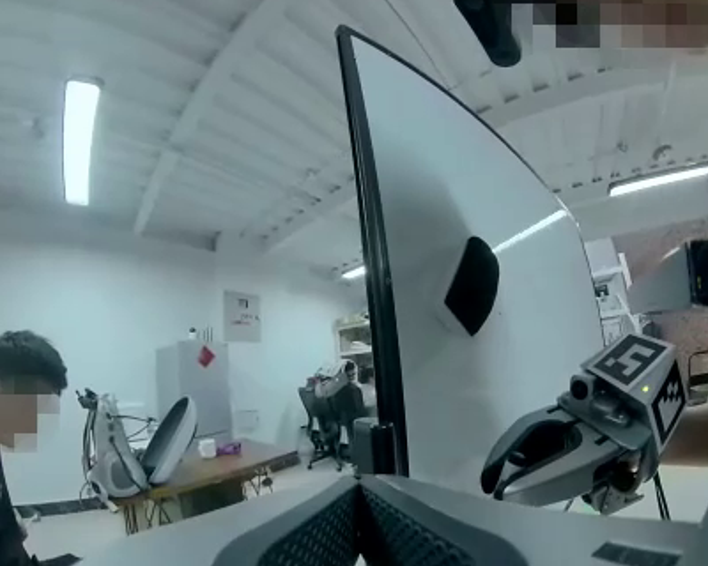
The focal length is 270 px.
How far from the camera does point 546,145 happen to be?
2107 mm

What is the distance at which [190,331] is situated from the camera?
2.30 meters

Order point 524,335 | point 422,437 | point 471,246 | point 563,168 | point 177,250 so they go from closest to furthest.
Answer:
point 422,437
point 471,246
point 524,335
point 563,168
point 177,250

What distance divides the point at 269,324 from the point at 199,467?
7.751 ft

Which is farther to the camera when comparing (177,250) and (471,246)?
(177,250)

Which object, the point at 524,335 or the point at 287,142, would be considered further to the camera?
the point at 287,142

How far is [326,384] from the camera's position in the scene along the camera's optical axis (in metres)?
2.27

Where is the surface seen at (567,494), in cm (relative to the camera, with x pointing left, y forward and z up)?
(-15.5, 12.0, -14.3)

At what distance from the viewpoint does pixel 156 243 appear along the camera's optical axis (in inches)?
106.47

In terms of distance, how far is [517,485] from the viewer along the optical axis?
0.441ft

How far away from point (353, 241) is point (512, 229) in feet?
10.64

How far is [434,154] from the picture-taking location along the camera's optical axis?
1.186 ft

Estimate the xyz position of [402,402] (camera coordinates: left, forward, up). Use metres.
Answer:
(-0.040, 0.201, -0.097)

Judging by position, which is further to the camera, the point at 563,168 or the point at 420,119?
the point at 563,168

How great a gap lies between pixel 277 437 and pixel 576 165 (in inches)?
179.68

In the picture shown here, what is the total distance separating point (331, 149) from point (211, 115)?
97.3 centimetres

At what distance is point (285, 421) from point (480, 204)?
10.912 ft

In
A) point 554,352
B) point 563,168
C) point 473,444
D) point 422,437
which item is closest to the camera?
point 422,437

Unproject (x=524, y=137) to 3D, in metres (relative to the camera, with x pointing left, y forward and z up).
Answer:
(-1.458, 2.042, 1.340)

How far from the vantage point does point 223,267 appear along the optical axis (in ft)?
10.21

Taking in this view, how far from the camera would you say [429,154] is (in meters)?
0.35

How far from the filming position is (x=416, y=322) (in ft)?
0.78

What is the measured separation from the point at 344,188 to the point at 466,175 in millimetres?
2484
